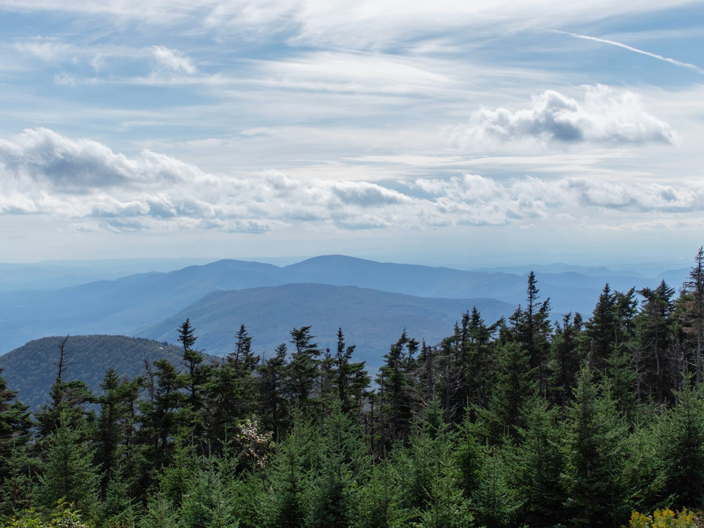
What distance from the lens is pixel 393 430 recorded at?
53268 millimetres

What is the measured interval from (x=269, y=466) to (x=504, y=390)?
20585mm

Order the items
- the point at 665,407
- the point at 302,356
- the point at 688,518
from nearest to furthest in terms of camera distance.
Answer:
the point at 688,518, the point at 665,407, the point at 302,356

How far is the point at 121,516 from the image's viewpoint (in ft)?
86.4

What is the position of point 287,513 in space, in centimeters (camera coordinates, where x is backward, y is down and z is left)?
(-1936, 922, 238)

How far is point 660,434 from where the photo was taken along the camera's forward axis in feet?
66.9

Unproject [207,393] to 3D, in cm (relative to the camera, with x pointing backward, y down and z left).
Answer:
(-4289, 1063, 1173)

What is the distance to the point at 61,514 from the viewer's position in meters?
22.4

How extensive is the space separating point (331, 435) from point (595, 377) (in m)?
31.2

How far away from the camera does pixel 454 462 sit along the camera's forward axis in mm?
22995

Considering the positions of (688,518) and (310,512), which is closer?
(688,518)

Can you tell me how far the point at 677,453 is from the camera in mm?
19594

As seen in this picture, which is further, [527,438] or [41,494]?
[41,494]

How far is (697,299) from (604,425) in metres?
33.3

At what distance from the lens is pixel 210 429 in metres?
43.6

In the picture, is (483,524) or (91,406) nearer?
(483,524)

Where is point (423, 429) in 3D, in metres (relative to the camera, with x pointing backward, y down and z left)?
(-26.67, 8.33, -3.58)

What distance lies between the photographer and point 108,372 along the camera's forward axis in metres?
43.1

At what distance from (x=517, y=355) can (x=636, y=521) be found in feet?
88.9

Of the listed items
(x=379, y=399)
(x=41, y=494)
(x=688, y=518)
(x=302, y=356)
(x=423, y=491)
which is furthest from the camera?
(x=379, y=399)

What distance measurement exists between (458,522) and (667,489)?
25.8 ft

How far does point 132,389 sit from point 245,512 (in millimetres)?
24880

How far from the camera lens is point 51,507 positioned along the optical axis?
2697 centimetres
